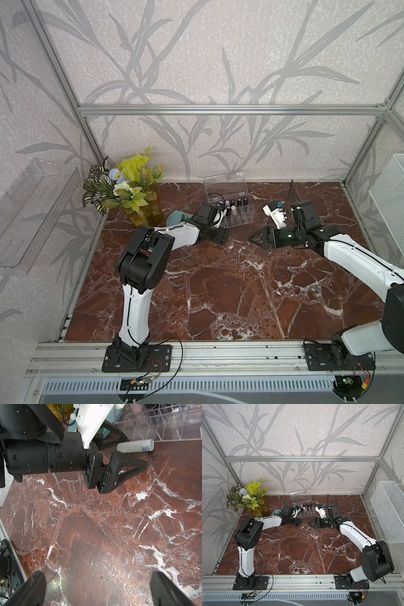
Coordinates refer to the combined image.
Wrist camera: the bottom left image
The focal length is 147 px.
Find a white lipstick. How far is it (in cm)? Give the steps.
Pixel: (136, 445)
Edge pixels: (116, 448), (154, 444)
Apparent size = sqrt((154 - 116)**2 + (448 - 444)**2) = 38 px
Actual size ~ 7.1 cm
Distance from the camera = focal length * actual size / apparent size = 147 * 7.1 / 38 = 27.5 cm
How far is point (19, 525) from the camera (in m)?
0.509
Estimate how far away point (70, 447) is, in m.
0.207
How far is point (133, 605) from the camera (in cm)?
22.9
